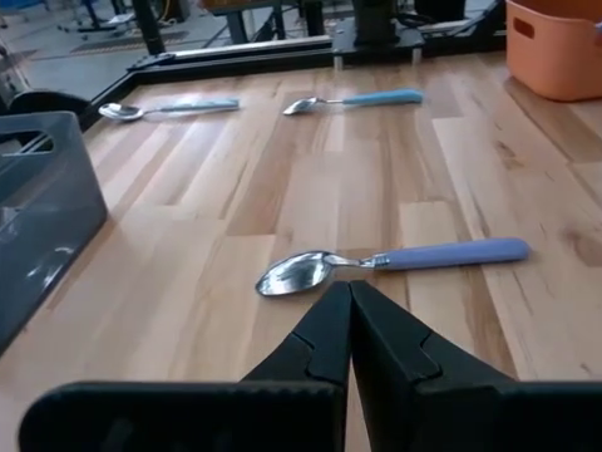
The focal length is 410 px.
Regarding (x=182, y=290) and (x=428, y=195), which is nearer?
(x=182, y=290)

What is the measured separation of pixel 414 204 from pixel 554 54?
0.755ft

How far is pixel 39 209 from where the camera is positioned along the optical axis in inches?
10.46

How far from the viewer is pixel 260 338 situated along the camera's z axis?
0.221 m

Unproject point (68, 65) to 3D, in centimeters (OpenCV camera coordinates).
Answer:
(-235.9, -162.4, 419.1)

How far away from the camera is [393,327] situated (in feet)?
0.250

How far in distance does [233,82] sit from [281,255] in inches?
15.45

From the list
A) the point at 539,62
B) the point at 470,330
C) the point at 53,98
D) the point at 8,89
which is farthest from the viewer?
the point at 8,89

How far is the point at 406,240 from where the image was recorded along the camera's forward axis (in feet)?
0.875

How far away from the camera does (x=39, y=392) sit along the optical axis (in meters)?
0.215

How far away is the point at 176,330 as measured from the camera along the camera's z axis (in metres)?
0.234

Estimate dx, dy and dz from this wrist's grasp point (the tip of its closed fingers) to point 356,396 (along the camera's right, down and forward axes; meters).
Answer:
(0.012, 0.059, 0.077)

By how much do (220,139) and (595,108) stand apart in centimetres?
37.1

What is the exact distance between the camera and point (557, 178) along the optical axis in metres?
0.297

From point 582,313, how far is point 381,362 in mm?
185

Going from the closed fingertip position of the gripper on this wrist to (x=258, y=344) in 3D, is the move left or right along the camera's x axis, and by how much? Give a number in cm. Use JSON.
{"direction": "left", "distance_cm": 3.6}

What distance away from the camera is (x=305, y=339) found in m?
0.070

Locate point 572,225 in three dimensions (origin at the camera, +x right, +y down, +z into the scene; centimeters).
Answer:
(17.5, 0.0, 25.4)

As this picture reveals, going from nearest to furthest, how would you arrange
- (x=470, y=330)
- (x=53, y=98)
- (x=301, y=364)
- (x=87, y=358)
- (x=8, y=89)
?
(x=301, y=364)
(x=470, y=330)
(x=87, y=358)
(x=53, y=98)
(x=8, y=89)

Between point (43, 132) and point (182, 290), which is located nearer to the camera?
point (182, 290)

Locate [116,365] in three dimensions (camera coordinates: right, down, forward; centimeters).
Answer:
(-10.0, 7.6, 22.1)

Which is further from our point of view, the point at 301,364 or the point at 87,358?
the point at 87,358

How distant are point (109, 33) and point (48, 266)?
5978 millimetres

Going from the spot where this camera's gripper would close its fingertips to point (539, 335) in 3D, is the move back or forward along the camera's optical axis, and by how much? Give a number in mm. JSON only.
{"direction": "forward", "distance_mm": 87}

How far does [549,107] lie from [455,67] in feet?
0.507

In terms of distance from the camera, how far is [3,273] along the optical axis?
239 mm

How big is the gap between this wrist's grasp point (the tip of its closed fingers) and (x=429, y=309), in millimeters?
127
